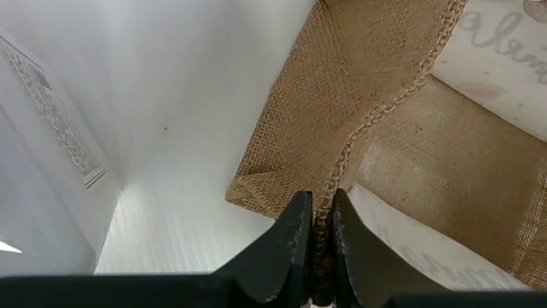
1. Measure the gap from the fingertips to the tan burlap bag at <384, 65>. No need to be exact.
about 2 inches
